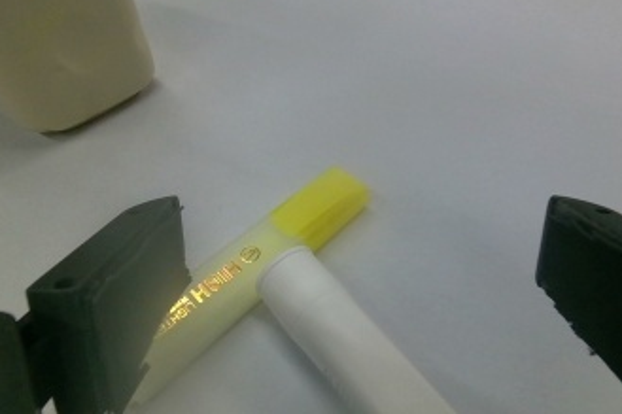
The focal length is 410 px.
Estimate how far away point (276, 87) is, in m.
0.249
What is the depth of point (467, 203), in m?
0.185
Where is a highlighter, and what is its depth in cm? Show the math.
Position in the image: (303, 222)
Edges: (213, 255), (256, 303)
Size in the image = √((256 - 213)² + (303 - 255)²) = 64 px
Physical size ≈ 2.5 cm
Depth = focal length · physical size / size in the image = 410 · 2.5 / 64 = 16.0 cm
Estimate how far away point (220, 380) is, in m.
0.136
